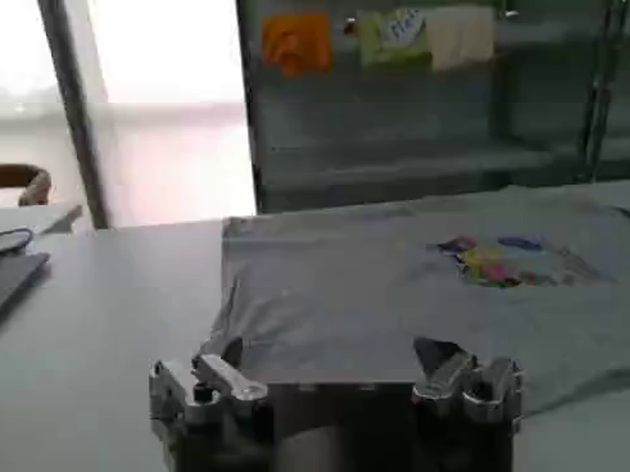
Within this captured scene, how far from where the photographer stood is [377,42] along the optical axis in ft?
3.731

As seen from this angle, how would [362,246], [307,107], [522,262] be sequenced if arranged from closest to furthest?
[522,262] → [362,246] → [307,107]

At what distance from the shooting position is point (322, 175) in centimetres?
122.5

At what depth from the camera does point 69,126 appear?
1.650 meters

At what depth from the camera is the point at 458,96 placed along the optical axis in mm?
1589

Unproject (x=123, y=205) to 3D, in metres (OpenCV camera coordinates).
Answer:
(-0.819, -0.129, 1.789)

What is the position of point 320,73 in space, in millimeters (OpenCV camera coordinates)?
(17, -569, 1492)

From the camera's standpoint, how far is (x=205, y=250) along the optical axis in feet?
1.846

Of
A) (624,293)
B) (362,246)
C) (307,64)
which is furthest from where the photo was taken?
(307,64)

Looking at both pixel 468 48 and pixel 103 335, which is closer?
pixel 103 335

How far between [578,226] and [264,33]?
87.7cm

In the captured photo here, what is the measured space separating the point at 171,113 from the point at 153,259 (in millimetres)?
1299

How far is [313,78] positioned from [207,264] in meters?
1.143

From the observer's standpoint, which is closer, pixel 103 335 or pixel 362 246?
pixel 103 335

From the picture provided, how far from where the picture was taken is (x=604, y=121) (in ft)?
3.931

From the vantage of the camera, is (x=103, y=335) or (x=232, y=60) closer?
(x=103, y=335)

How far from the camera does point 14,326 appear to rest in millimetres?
403

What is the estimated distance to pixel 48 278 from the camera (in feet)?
1.657

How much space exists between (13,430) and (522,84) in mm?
1624

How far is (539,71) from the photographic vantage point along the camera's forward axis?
4.544ft

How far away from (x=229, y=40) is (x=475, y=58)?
90.6cm

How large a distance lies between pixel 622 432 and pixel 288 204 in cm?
141.5

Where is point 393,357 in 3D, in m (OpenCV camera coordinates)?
(0.061, 0.095, 0.331)
